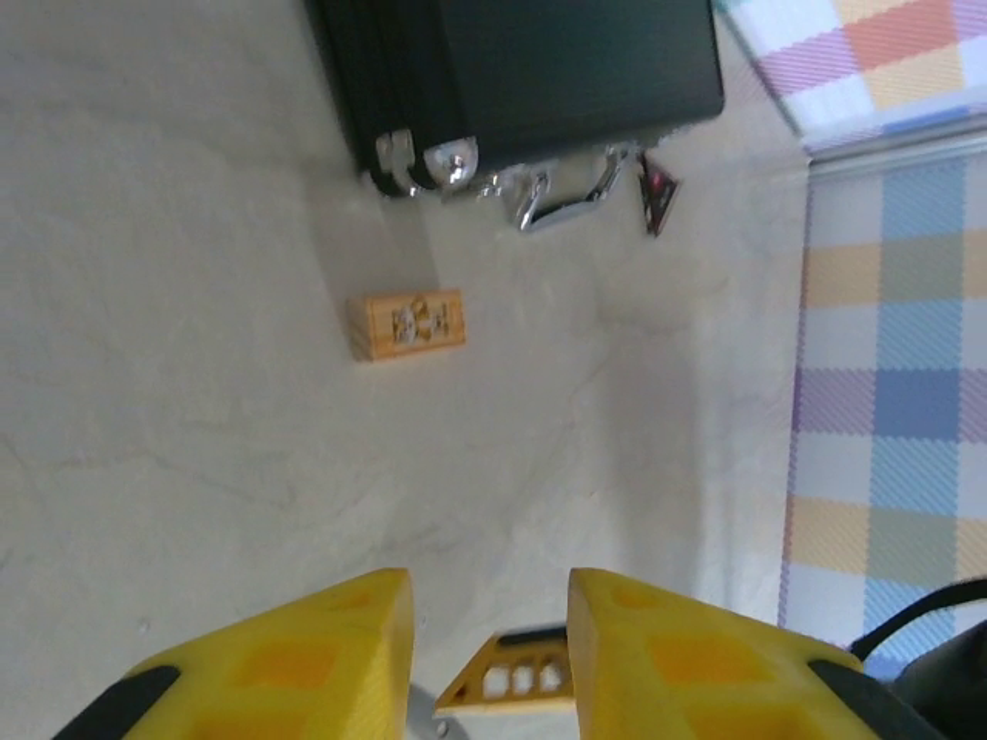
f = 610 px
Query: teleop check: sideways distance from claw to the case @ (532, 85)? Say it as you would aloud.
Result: two centimetres to the right
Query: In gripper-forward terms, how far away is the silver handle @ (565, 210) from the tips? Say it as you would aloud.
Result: thirty-two centimetres
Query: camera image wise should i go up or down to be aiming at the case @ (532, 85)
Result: up
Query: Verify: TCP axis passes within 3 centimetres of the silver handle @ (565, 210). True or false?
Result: false
